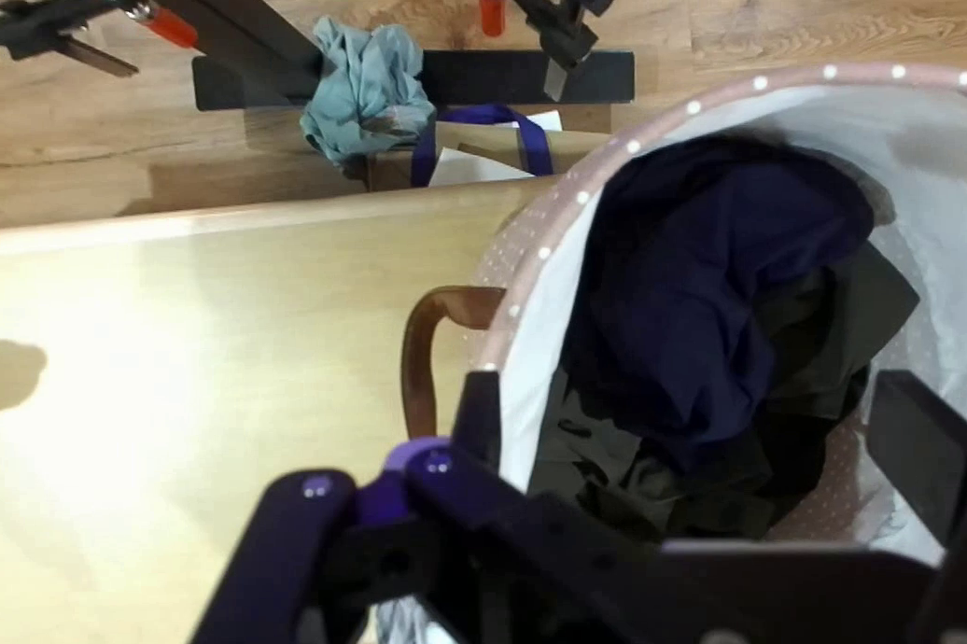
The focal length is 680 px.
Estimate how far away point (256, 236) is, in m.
0.711
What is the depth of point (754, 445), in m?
0.549
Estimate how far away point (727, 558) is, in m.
0.096
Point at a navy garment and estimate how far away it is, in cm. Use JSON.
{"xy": [729, 215], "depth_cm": 41.2}
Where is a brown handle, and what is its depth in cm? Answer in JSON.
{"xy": [468, 303], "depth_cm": 31.5}
